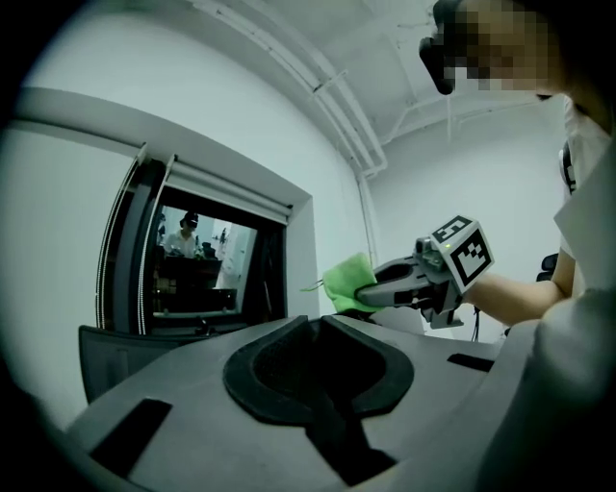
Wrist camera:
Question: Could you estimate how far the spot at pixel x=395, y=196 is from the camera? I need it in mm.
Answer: The spot at pixel x=395, y=196 sits about 1899 mm away.

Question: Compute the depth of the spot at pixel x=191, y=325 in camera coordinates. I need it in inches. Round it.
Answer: I'd say 27 in.

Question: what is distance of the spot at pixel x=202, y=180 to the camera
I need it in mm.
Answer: Depth: 539 mm.

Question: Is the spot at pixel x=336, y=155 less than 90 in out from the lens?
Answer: Yes

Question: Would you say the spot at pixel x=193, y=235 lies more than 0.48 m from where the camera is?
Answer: Yes

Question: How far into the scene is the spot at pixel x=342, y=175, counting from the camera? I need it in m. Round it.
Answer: Approximately 1.48 m.

